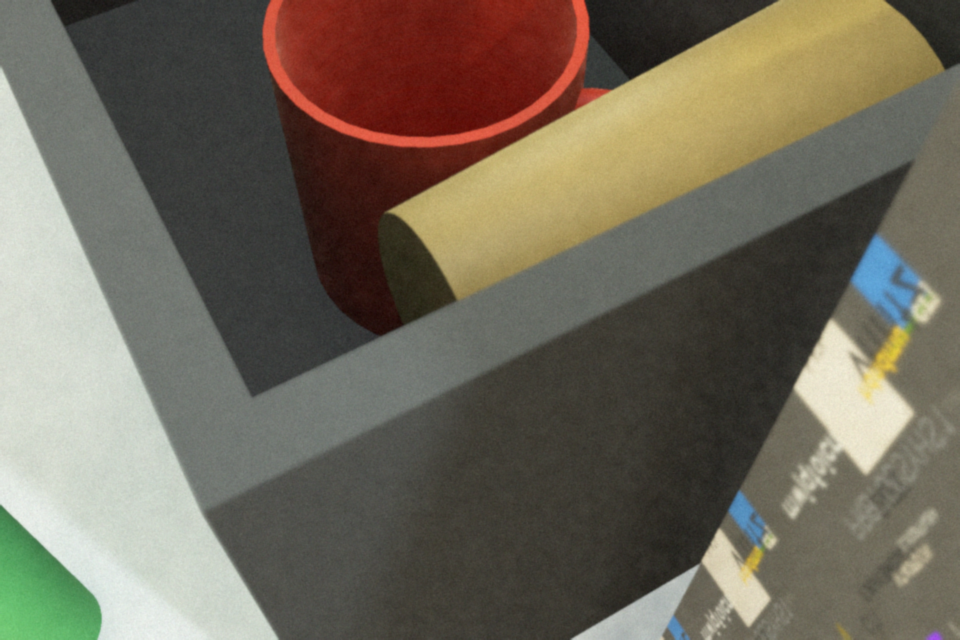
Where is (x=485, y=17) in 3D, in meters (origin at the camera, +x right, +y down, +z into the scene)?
(0.002, -0.090, 0.311)

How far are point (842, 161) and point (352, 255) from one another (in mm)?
171

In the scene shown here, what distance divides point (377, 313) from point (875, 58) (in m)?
0.16

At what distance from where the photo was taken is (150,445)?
1.014 ft

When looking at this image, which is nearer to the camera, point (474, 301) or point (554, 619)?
point (474, 301)

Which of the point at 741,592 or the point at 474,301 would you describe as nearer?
the point at 474,301

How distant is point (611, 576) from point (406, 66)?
17.2cm

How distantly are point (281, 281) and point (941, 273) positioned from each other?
0.27m

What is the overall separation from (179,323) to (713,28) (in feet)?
0.78

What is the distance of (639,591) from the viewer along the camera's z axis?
0.908ft

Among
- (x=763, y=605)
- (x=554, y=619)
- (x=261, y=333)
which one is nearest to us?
(x=763, y=605)

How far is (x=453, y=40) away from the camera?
0.32 m

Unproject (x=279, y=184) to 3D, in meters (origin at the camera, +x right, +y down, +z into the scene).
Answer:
(-0.068, -0.046, 0.357)

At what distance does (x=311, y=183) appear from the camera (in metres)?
0.28

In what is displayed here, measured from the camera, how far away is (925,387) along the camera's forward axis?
10.0 centimetres

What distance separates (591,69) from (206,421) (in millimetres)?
291

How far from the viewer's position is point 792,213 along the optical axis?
0.461 feet

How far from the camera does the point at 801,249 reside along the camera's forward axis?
0.492 ft

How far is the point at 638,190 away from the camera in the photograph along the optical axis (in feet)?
0.67

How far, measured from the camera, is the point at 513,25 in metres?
0.31

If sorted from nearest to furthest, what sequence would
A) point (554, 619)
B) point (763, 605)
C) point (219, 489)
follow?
point (219, 489) → point (763, 605) → point (554, 619)

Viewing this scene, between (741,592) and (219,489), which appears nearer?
(219,489)

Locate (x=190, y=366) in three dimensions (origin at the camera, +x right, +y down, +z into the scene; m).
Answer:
(-0.035, 0.006, 0.128)
